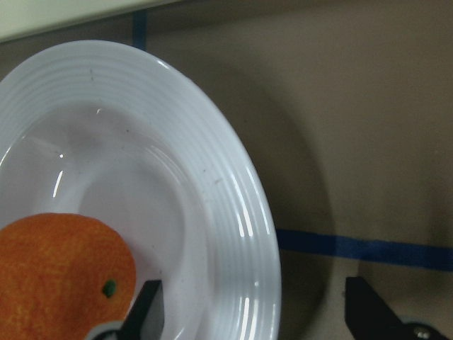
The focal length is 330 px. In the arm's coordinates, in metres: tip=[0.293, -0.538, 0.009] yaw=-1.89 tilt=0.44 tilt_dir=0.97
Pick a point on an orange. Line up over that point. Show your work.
Orange: pixel (68, 265)
Going straight down, the gripper lands at: (252, 290)
Offset right in the image ≈ -0.068 m
Offset up in the image ≈ 0.018 m
Image right, in the arm's axes = (cos(yaw), sin(yaw)) = (cos(-1.89), sin(-1.89)) = (-0.314, -0.949)
Image up, in the arm's axes = (-sin(yaw), cos(yaw)) = (0.949, -0.314)
Move = offset right · image right + offset up · image up = -0.068 · (-0.314, -0.949) + 0.018 · (0.949, -0.314) = (0.038, 0.059) m
Target = tip + move = (0.293, -0.538) + (0.038, 0.059) = (0.331, -0.479) m
Distance to move = √(0.038² + 0.059²) = 0.070 m
Already lined up (within 0.02 m)? 0.070 ≥ 0.02, so no
